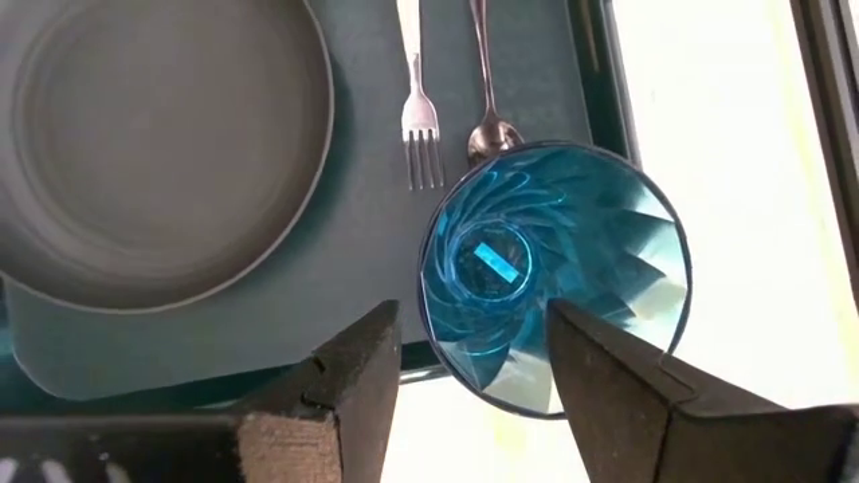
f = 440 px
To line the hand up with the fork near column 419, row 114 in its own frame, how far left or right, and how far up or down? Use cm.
2.2 centimetres left / 3.2 centimetres up

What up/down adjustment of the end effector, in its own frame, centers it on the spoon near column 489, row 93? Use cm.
4.6 centimetres up

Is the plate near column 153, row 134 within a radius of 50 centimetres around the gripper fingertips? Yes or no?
yes

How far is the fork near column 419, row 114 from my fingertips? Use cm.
22.0 centimetres

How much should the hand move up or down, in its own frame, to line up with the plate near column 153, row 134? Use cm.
2.0 centimetres up

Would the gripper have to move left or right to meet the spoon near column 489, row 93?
right

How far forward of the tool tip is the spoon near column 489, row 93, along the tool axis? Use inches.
8.7 inches

